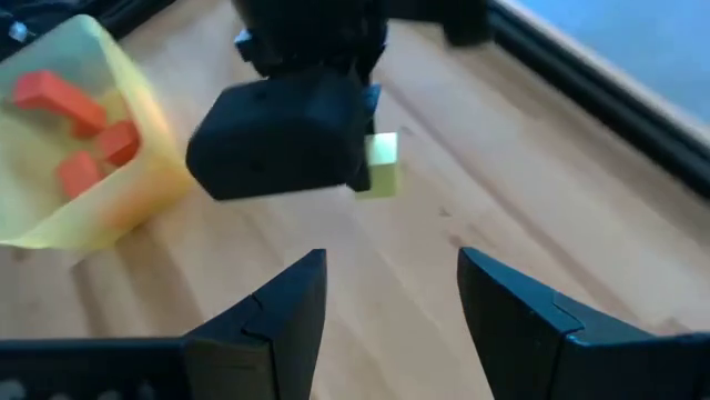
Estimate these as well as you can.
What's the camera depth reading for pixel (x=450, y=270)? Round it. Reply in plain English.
The distance from the camera to pixel (x=450, y=270) is 10 inches.

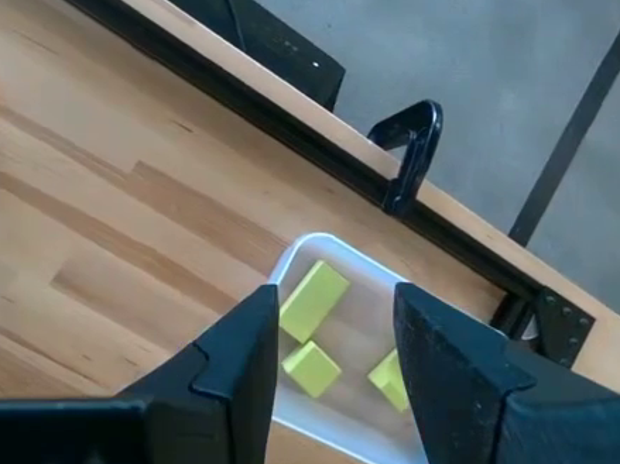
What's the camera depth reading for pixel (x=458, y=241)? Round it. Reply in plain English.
The distance from the camera to pixel (x=458, y=241) is 15 inches.

